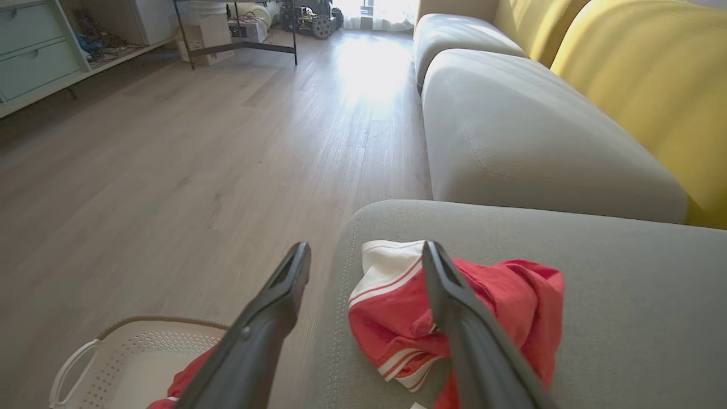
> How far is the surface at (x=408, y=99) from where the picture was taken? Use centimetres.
174.2
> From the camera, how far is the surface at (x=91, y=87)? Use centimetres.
165.5
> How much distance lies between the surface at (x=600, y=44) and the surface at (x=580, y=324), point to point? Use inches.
47.5
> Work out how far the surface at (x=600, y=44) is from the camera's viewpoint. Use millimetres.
1033
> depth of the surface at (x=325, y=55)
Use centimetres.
233.5
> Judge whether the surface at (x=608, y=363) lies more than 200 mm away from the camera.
Yes
